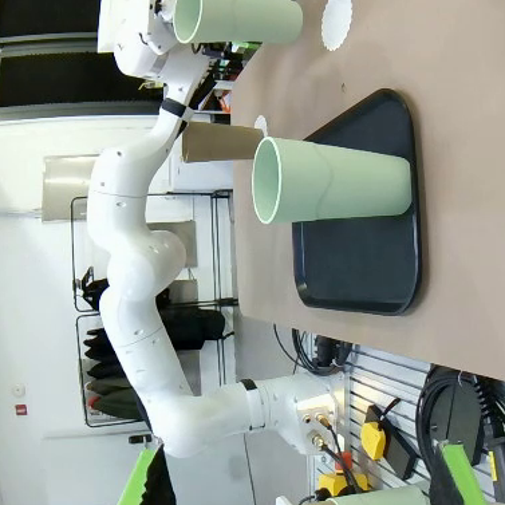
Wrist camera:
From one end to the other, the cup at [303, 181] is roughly 17 cm.
